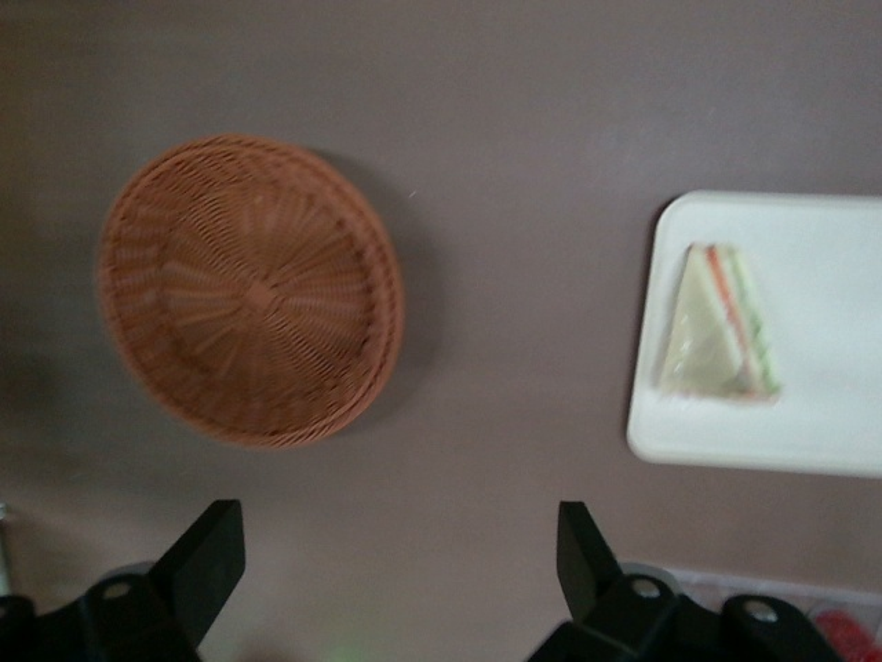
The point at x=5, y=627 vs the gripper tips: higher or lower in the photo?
Lower
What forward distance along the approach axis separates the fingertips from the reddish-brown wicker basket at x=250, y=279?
0.377 m
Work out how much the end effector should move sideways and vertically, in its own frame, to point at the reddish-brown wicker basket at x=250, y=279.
Left 0.178 m / up 0.049 m
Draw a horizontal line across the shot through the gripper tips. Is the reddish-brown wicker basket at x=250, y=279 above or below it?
Above
